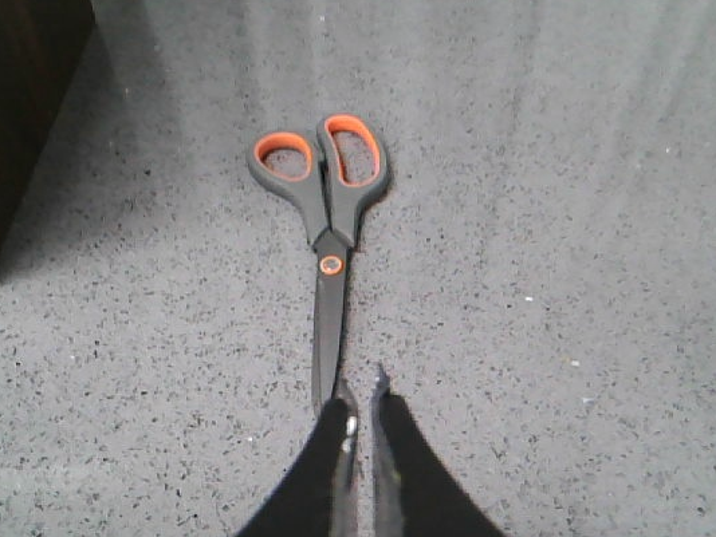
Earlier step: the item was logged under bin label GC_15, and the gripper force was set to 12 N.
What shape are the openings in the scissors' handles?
Rounded ovals
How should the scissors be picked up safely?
Keep the blades closed and grip them steadily, with the tip pointed away from people.
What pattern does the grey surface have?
Small dark and light speckles
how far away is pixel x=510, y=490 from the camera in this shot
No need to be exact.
Roughly 26 cm from the viewpoint.
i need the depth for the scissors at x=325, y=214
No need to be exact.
Roughly 34 cm.
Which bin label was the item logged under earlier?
The item was logged under bin label GC_15.
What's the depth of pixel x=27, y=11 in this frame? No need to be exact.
Pixel x=27, y=11 sits about 37 cm away.
